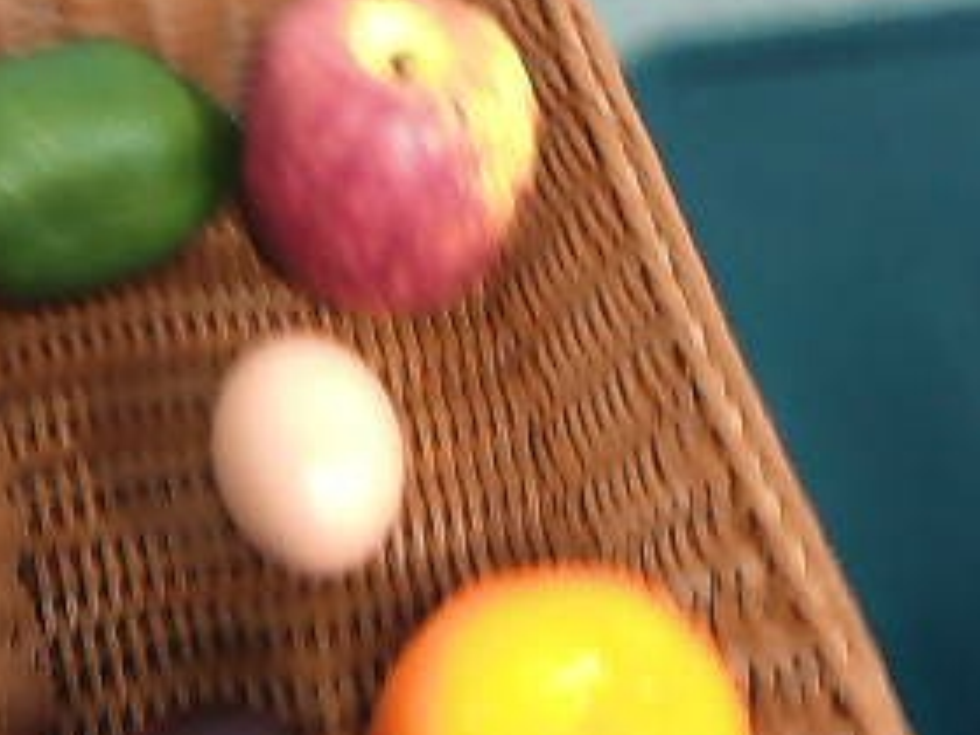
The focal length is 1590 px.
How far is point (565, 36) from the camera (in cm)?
39.6
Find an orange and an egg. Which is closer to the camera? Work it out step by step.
Orange: at (561, 726), depth ≈ 30.4 cm
Egg: at (306, 446), depth ≈ 35.0 cm
Comparison: 30.4 < 35.0
Closer: orange
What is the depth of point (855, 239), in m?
0.456
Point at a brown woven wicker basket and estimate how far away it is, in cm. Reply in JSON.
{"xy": [57, 593], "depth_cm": 36.8}
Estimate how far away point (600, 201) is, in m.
0.386
